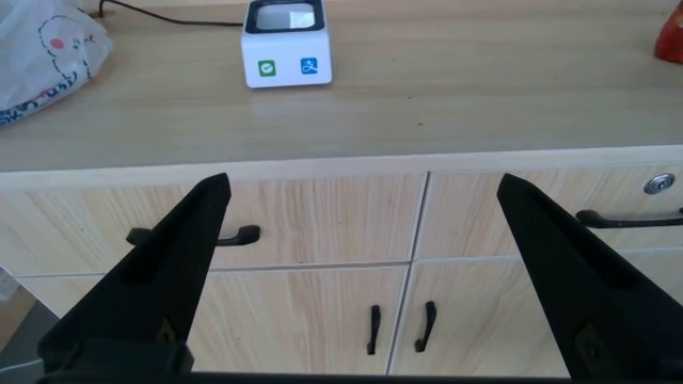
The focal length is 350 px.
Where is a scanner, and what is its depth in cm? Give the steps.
Position in the image: (285, 43)
Opposite edges: (240, 45), (328, 40)
Size in the image = √((328 − 240)² + (45 − 40)²) = 88 px
Physical size ≈ 9.0 cm
Distance from the camera = focal length × physical size / size in the image = 350 × 9.0 / 88 = 35.8 cm
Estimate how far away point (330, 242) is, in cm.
36.2
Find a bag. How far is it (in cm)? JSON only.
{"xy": [44, 53], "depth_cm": 35.9}
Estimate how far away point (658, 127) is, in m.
0.32
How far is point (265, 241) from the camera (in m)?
0.36
